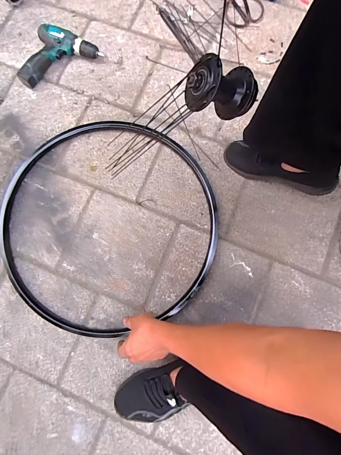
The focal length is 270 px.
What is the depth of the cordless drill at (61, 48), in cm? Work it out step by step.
Edge pixels: (19, 80), (95, 45)
Real span ≈ 24.9 cm
Span in the image = √((95 - 19)² + (80 - 45)²) = 84 px
Depth = focal length · real span / span in the image = 270 · 24.9 / 84 = 80.0 cm
